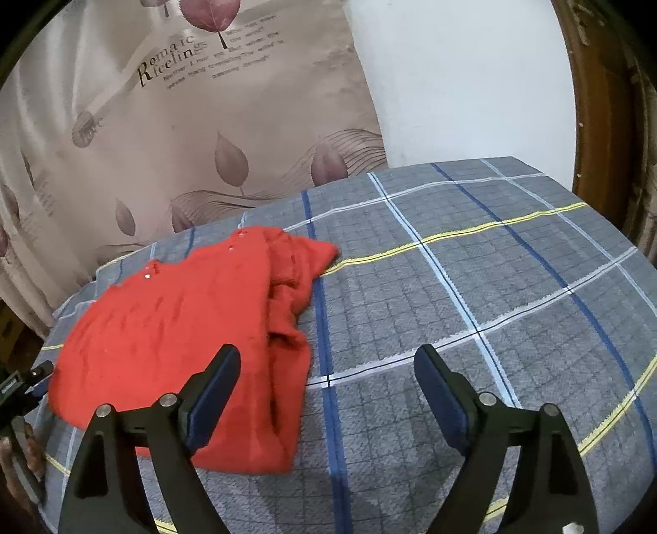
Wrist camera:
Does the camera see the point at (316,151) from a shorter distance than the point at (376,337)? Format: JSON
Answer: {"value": false}
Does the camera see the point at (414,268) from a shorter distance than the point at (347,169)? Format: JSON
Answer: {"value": true}
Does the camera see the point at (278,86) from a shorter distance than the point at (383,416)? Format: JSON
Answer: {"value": false}
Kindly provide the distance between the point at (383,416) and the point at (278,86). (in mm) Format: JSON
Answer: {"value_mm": 389}
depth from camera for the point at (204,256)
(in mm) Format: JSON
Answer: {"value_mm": 321}
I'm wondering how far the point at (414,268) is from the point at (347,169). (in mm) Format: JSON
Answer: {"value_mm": 238}
